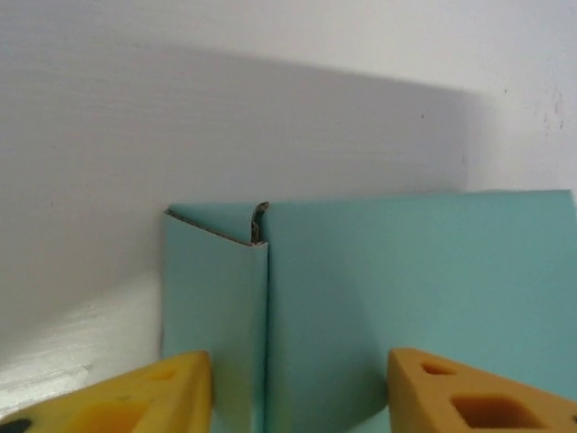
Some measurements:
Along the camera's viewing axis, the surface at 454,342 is 10.4 centimeters out.
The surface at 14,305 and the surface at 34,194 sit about 2.4 centimeters from each other.
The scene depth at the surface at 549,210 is 13.4 centimeters.
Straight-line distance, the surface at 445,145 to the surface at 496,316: 8.9 centimeters.
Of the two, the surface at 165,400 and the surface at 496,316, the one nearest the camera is the surface at 165,400.
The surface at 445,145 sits 18.2 centimeters from the camera.
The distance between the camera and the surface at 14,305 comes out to 9.1 centimeters.
